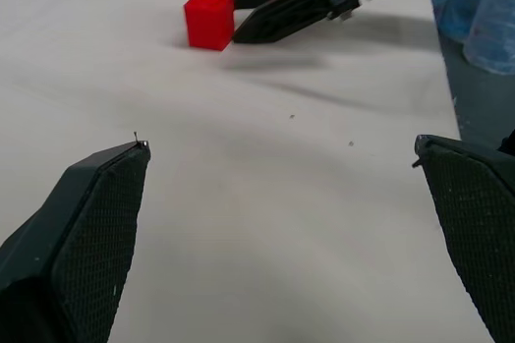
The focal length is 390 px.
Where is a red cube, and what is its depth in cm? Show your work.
Pixel: (208, 12)
Edges: (185, 21), (233, 19)
Span in the image = √((233 − 185)² + (21 − 19)²) = 48 px
Actual span ≈ 3.8 cm
Distance = focal length × actual span / span in the image = 390 × 3.8 / 48 = 30.9 cm
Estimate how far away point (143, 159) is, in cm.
9.7
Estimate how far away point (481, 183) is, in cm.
7.5
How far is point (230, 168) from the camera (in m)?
0.21
